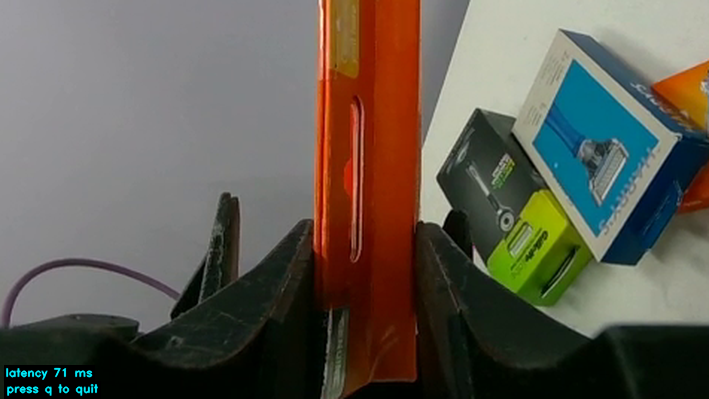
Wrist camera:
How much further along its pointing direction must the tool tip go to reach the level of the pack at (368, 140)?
9mm
